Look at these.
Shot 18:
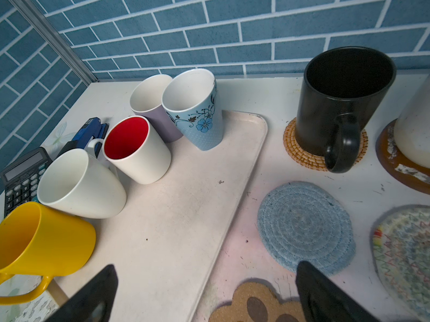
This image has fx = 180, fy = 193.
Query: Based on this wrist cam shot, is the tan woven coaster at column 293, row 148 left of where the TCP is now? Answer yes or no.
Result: no
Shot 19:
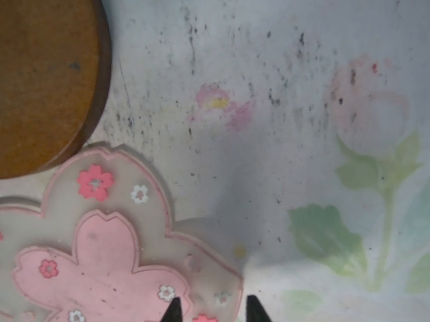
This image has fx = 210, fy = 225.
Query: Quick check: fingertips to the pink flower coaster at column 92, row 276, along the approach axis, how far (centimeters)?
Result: 2.2 cm
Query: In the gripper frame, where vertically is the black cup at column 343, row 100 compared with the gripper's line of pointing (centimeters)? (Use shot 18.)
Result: 6.4 cm up
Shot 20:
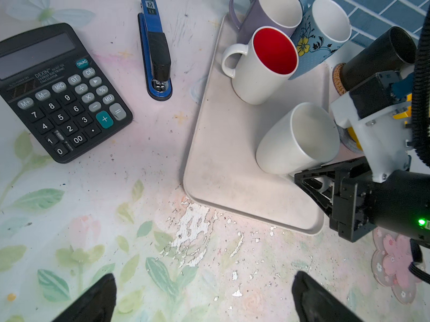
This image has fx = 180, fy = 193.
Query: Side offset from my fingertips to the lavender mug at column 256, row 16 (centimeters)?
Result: 9.3 cm to the right
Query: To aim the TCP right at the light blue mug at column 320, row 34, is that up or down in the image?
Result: up
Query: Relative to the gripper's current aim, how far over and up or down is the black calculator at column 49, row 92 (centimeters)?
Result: 20.1 cm to the left / 7.3 cm up
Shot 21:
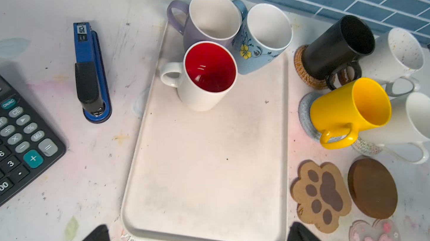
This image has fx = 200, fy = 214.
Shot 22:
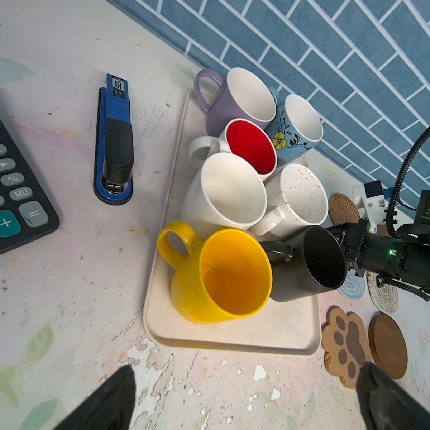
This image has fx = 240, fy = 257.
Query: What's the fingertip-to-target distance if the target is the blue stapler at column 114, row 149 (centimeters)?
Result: 24.8 cm
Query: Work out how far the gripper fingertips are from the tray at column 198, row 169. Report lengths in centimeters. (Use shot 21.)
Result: 24.5 cm
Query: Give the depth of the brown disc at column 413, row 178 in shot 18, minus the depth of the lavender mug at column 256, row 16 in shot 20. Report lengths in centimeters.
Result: -9.0 cm
